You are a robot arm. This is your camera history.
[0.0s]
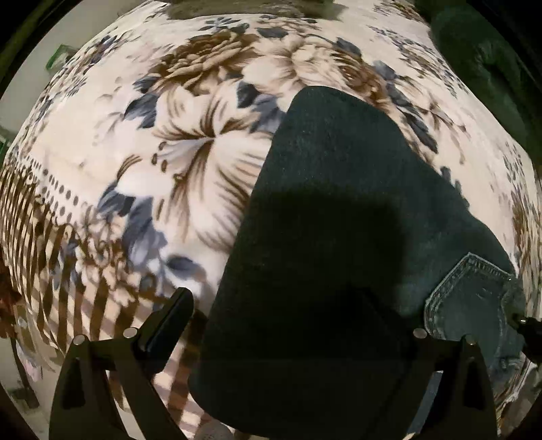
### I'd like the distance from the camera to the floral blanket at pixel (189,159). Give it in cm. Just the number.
14.3

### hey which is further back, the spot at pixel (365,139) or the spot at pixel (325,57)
spot at pixel (325,57)

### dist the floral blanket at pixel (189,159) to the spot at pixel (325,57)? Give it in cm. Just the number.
20.3

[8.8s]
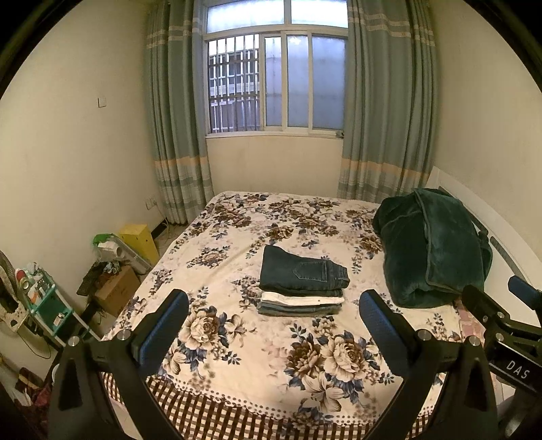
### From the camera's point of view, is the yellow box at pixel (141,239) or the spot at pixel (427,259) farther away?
yellow box at pixel (141,239)

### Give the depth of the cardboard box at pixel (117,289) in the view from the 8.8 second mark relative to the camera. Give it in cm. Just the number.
116.9

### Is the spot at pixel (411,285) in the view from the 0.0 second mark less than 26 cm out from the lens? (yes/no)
Yes.

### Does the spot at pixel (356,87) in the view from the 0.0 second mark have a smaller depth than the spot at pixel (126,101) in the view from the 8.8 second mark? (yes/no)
Yes.

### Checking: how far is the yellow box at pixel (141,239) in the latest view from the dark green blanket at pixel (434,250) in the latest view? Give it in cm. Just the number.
201.3

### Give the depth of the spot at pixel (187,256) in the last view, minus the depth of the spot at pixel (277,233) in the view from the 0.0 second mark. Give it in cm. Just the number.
96.8

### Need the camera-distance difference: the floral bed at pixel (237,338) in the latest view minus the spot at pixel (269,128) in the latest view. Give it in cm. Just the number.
-111.9

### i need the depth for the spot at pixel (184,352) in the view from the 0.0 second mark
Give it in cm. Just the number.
11.3

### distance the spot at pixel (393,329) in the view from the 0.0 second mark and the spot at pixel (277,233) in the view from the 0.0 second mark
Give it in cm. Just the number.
8.0

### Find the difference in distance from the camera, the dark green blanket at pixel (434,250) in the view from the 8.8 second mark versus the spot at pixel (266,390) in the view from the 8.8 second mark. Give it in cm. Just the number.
17.4

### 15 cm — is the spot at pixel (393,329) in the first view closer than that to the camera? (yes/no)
Yes.

